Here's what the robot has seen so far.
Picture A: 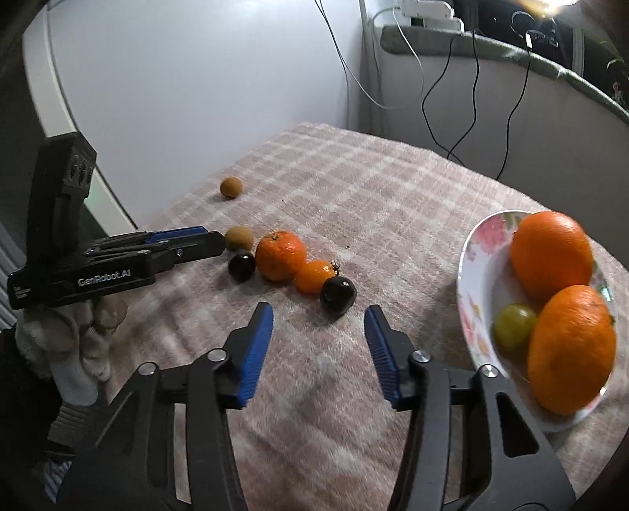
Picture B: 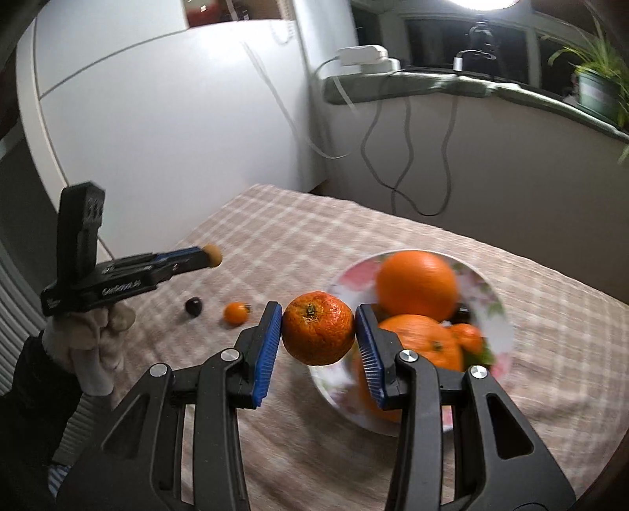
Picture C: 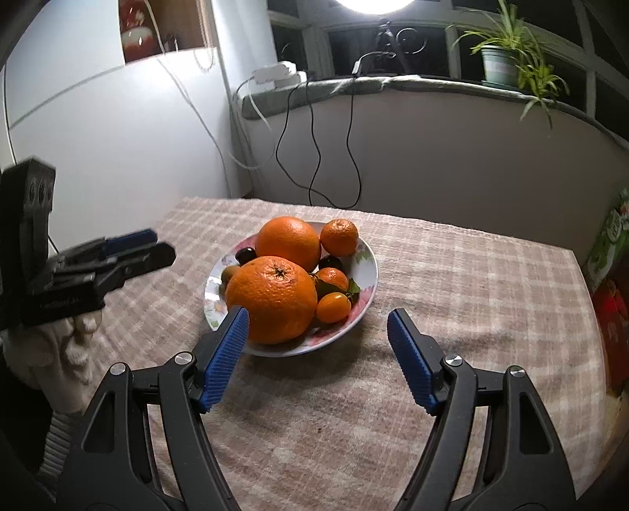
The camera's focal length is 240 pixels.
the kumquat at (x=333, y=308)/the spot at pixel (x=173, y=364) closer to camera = spot at pixel (x=173, y=364)
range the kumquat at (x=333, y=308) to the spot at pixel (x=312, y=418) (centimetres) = 9.1
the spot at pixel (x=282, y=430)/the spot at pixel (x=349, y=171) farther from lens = spot at pixel (x=349, y=171)
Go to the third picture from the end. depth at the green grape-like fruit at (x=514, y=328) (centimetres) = 10.2
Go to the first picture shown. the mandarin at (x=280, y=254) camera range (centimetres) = 17.2
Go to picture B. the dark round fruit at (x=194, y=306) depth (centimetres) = 26.0
